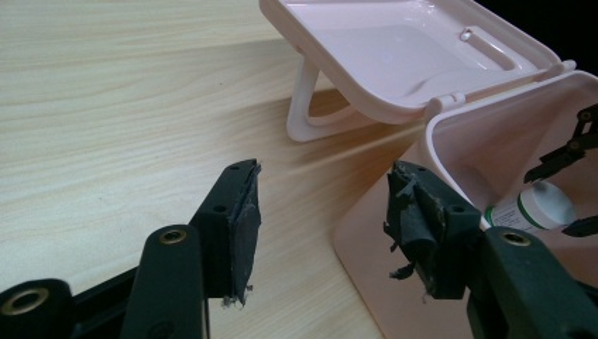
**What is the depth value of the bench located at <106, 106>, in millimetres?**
240 millimetres.

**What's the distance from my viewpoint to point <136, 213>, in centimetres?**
20.5 centimetres.

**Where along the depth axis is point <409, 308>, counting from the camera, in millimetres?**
177 millimetres.

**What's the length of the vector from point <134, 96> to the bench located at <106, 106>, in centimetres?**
2.3 centimetres.

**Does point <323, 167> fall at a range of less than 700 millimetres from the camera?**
Yes.

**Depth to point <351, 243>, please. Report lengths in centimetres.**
20.8 centimetres.

